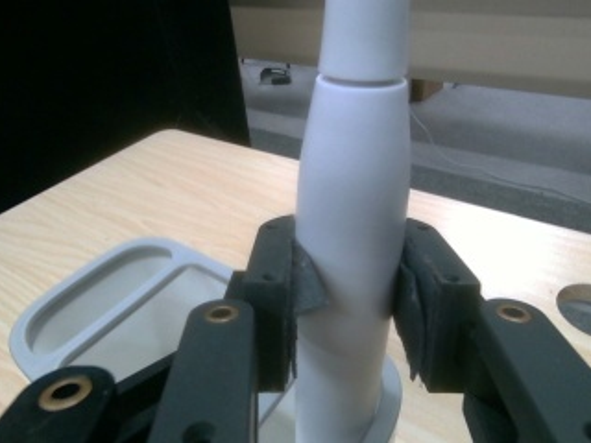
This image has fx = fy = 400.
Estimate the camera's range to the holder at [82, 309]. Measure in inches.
7.1 in
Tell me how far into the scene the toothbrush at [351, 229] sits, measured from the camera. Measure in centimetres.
8.2 cm
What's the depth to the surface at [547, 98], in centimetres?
199.9 cm
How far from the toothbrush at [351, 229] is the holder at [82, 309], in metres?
0.149 m
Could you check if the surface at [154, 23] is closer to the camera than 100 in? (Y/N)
Y
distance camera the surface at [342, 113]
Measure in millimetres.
76 mm
